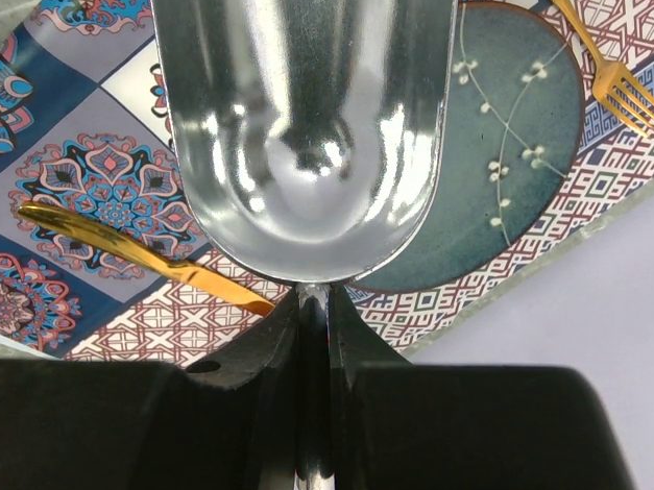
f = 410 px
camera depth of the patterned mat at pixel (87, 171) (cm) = 24.1
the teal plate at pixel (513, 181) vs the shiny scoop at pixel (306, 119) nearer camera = shiny scoop
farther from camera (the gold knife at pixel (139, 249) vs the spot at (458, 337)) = spot at (458, 337)
